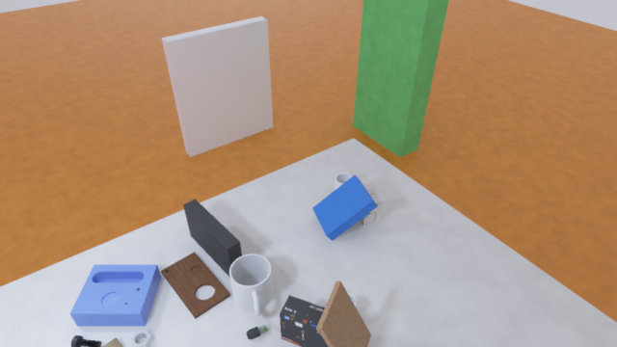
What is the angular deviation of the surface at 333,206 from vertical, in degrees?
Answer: about 54 deg
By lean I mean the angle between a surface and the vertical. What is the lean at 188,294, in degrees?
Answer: about 90 deg
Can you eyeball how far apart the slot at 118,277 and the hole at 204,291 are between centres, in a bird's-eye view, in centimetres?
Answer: about 17.1 cm
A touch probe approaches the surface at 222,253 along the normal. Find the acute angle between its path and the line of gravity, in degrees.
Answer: about 90 deg
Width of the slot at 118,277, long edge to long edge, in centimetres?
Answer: about 2.8 cm
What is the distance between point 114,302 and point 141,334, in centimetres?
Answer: about 8.4 cm
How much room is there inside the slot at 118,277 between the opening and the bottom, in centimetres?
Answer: about 2.3 cm
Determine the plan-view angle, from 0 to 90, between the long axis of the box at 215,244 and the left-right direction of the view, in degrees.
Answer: about 47 deg
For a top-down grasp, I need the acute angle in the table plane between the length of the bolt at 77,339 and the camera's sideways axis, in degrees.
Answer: about 6 deg
